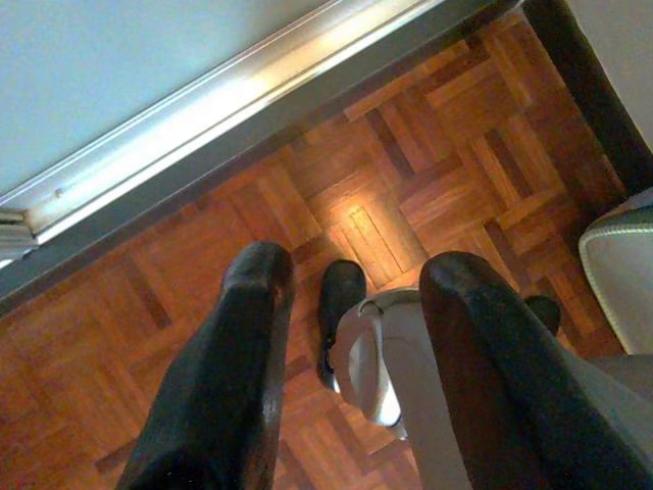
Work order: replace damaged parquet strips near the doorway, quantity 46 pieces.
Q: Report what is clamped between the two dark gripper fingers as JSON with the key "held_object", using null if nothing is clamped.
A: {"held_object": null}
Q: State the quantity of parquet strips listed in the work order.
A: 46 pieces
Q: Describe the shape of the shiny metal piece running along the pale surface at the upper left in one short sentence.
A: It is a long, straight, narrow strip.
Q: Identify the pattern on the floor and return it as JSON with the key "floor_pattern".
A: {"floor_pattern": "parquet blocks of short wood strips laid in alternating directions"}
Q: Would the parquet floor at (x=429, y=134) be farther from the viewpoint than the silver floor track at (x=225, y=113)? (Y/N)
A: Y.
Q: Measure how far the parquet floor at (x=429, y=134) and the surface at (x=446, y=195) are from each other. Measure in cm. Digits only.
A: 10.1
